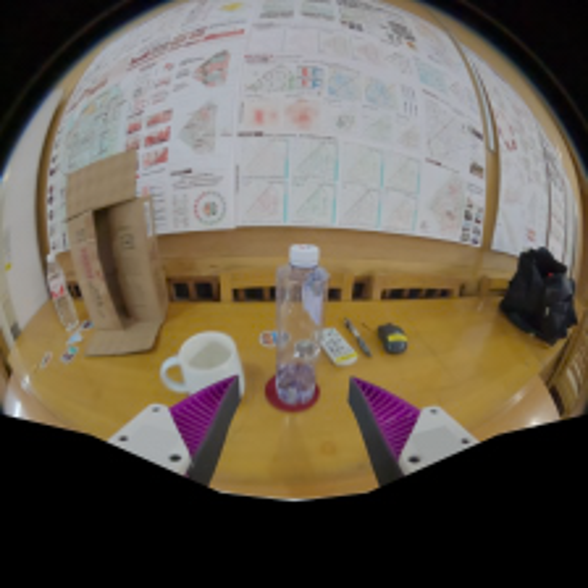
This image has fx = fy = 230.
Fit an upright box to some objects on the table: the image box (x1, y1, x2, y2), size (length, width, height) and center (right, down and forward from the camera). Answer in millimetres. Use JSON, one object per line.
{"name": "white mug", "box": [160, 331, 244, 396], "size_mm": [124, 76, 99], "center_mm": [-131, 122, 313]}

